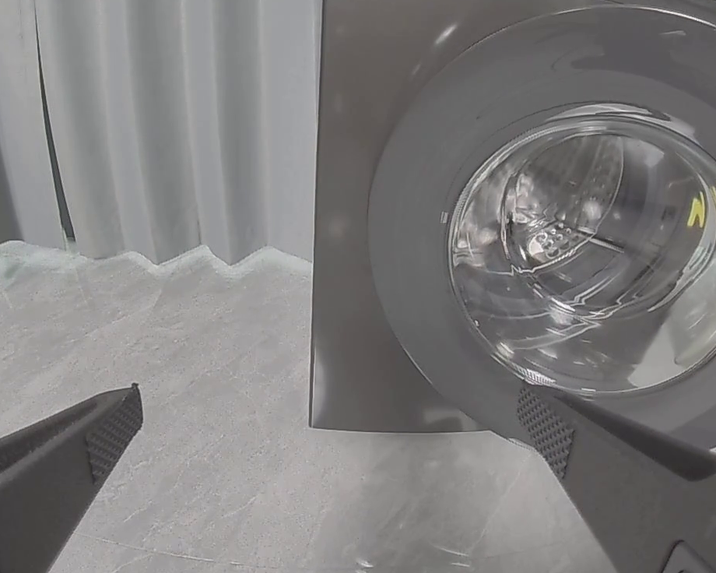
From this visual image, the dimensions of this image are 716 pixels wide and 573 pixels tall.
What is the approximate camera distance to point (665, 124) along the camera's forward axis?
0.382m

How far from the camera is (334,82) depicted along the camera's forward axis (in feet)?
1.213

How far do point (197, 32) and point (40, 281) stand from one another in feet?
2.630

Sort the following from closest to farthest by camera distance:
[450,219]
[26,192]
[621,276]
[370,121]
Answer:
[370,121] < [450,219] < [621,276] < [26,192]

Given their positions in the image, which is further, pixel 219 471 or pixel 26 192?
pixel 26 192

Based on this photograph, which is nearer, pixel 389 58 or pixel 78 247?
pixel 389 58

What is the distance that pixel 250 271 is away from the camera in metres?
1.108

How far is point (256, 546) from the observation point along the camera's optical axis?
56.7cm

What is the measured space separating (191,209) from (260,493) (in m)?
0.769

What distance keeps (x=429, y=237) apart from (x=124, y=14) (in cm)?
85.3

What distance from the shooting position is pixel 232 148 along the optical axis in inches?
36.93

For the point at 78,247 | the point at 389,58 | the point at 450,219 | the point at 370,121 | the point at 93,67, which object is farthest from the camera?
the point at 78,247

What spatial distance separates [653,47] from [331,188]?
0.379 m

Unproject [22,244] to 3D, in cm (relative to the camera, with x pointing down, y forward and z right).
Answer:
(-8.0, 103.8, -105.5)

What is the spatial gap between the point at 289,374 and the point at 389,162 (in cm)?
56.5

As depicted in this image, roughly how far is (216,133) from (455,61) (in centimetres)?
73.6

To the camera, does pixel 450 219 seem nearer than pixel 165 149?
Yes

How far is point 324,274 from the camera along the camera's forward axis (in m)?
0.514

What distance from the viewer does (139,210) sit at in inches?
39.33

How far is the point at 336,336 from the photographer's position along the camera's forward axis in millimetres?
578

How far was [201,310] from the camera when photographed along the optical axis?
3.153 feet

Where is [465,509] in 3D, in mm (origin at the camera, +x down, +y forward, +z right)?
(371, 644, 177)

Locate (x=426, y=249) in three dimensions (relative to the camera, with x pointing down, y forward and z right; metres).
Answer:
(-0.040, 0.459, 0.078)
